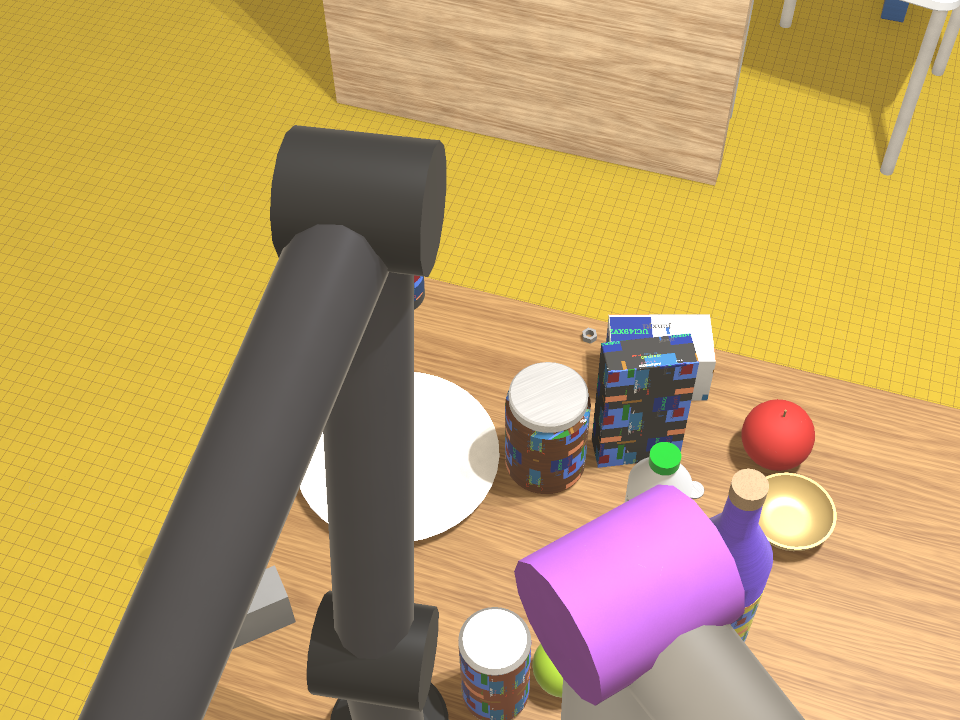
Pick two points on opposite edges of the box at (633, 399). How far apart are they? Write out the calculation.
Physical span ≈ 9.9 cm
Endpoints: (596, 395), (689, 405)
Span in the image = √((689 − 596)² + (405 − 395)²) = 94 px
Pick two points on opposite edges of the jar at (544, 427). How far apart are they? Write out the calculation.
Physical span ≈ 8.6 cm
Endpoints: (505, 427), (588, 427)
Span in the image = 588 − 505 = 83 px
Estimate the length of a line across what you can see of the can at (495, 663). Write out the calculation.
Physical span ≈ 6.2 cm
Endpoints: (460, 663), (529, 663)
Span in the image = 529 − 460 = 69 px
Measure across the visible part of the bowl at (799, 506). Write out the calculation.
Physical span ≈ 8.3 cm
Endpoints: (792, 550), (804, 476)
Span in the image = √((804 − 792)² + (550 − 476)²) = 75 px
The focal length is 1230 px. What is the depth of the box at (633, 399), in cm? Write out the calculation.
Distance from the camera = focal length × physical span ÷ span in the image = 1230 × 9.9 ÷ 94 = 129.5 cm
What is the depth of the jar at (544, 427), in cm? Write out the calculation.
Distance from the camera = focal length × physical span ÷ span in the image = 1230 × 8.6 ÷ 83 = 127.4 cm
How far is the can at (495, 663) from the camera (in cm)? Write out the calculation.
Distance from the camera = focal length × physical span ÷ span in the image = 1230 × 6.2 ÷ 69 = 110.5 cm
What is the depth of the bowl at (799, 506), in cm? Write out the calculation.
Distance from the camera = focal length × physical span ÷ span in the image = 1230 × 8.3 ÷ 75 = 136.1 cm
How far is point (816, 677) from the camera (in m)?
1.212
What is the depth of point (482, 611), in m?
1.128
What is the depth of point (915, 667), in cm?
121.7
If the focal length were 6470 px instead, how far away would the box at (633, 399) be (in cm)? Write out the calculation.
Distance from the camera = focal length × physical span ÷ span in the image = 6470 × 9.9 ÷ 94 = 681.4 cm
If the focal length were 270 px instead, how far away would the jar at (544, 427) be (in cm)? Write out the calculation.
Distance from the camera = focal length × physical span ÷ span in the image = 270 × 8.6 ÷ 83 = 28.0 cm
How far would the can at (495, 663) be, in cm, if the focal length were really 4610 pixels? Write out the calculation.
Distance from the camera = focal length × physical span ÷ span in the image = 4610 × 6.2 ÷ 69 = 414.2 cm
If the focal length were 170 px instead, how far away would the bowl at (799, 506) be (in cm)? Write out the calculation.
Distance from the camera = focal length × physical span ÷ span in the image = 170 × 8.3 ÷ 75 = 18.8 cm
